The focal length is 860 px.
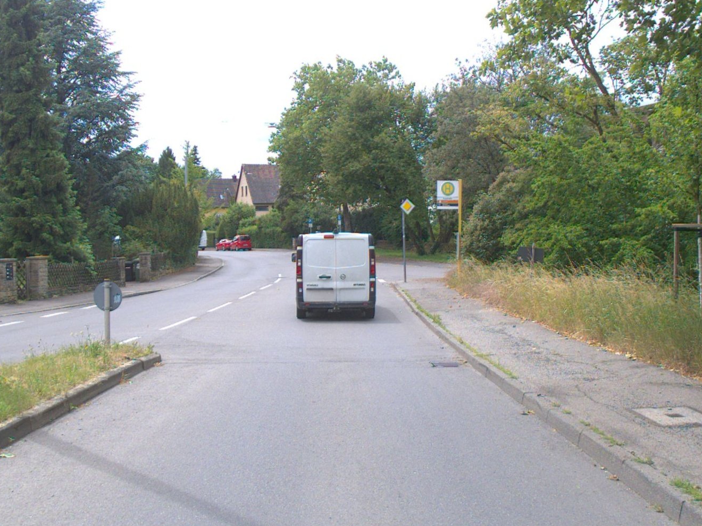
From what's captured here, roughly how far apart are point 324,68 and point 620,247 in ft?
171

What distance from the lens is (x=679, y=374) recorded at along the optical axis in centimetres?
914

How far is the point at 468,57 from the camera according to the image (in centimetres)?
2873

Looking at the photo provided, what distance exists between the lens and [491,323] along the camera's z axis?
16446 mm

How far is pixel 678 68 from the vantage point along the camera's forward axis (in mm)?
13929

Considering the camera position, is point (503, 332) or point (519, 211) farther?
point (519, 211)

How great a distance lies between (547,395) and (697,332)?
210cm

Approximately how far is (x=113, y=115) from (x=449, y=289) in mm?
26704

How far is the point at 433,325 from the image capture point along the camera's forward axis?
1767 centimetres

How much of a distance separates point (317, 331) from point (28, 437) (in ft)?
32.4

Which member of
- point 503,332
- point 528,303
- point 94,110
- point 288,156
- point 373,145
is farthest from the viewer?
point 288,156

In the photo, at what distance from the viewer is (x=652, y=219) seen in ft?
62.4

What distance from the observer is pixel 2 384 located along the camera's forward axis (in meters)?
7.84

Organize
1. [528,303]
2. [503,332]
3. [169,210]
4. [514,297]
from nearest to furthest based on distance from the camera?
[503,332], [528,303], [514,297], [169,210]

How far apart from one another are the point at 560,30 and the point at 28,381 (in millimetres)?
7775

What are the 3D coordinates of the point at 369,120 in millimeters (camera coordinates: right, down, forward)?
(1203, -9010, 56770)

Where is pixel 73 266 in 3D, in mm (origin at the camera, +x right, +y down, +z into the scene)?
(-10156, 134, 31317)

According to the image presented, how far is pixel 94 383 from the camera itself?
9.28m

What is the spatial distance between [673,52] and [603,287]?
5.26 m

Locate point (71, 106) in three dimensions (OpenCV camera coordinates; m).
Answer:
(-14.19, -7.59, 43.38)

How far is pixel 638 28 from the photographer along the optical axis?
9.41 metres

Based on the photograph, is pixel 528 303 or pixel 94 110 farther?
pixel 94 110

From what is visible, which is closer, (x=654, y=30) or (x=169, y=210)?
(x=654, y=30)
